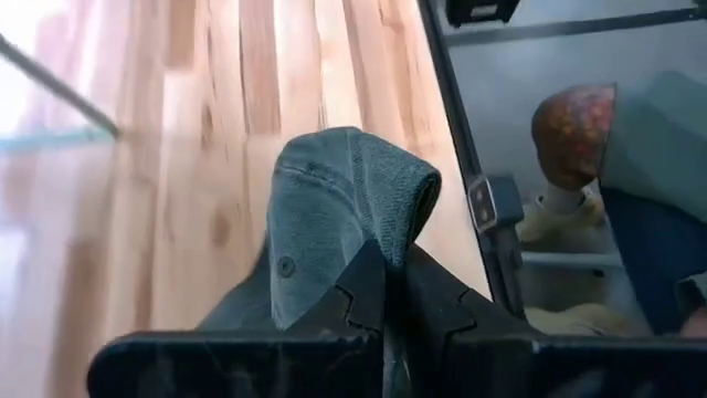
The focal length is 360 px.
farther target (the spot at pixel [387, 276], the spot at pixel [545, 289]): the spot at pixel [545, 289]
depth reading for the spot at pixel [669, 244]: 67.2 centimeters
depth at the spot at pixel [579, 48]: 157.6 centimeters
